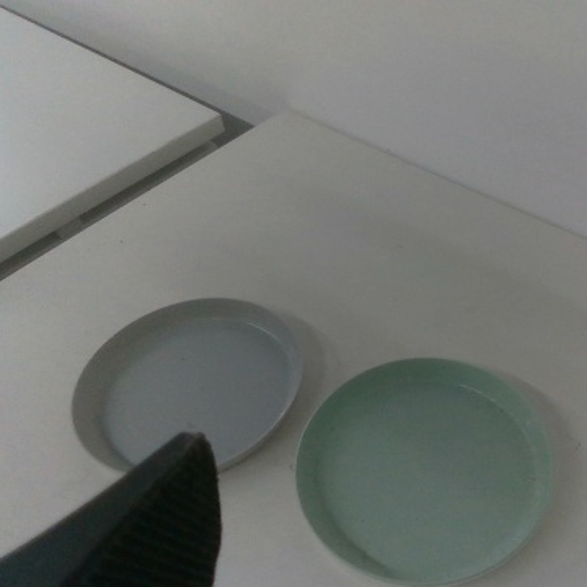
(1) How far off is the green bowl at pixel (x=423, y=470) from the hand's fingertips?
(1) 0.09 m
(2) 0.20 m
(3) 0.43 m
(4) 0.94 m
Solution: 3
